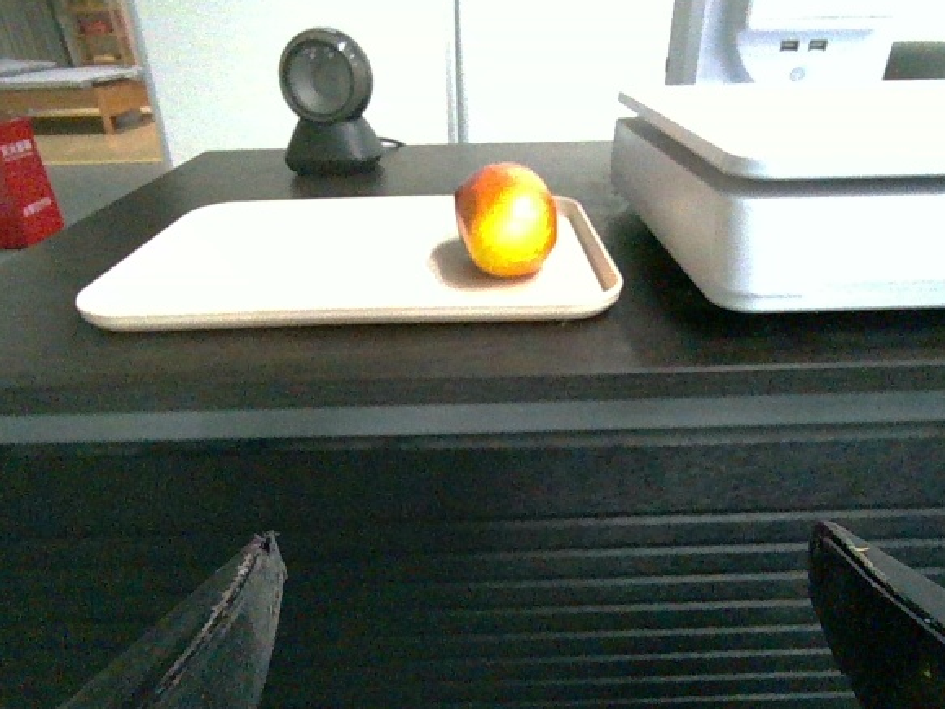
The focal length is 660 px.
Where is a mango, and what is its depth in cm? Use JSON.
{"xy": [504, 217], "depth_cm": 37.6}
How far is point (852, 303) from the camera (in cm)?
31.3
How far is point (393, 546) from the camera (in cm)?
34.2
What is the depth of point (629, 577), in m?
0.36
